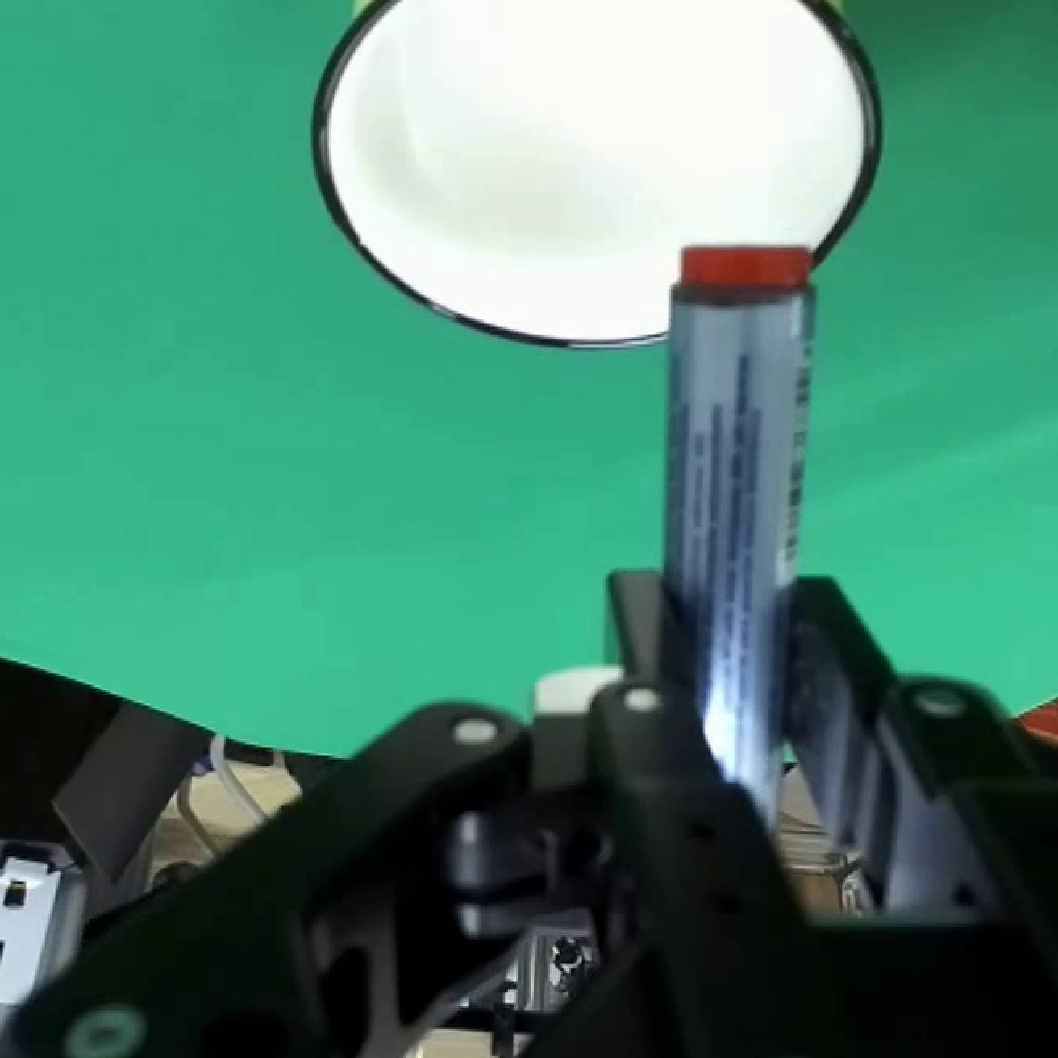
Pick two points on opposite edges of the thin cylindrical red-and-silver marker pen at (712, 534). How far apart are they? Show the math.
Physical span ≈ 1.7 cm
Edges: (664, 532), (796, 539)
Apparent span = sqrt((796 - 664)^2 + (539 - 532)^2) = 132 px
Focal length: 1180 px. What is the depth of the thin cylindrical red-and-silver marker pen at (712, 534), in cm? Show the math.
Distance from the camera = focal length * physical span / apparent span = 1180 * 1.7 / 132 = 15.2 cm
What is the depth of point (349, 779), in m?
0.112
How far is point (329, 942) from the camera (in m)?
0.095
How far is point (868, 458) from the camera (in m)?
0.421
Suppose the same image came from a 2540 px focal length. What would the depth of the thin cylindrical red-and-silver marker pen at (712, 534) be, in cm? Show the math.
Distance from the camera = focal length * physical span / apparent span = 2540 * 1.7 / 132 = 32.7 cm
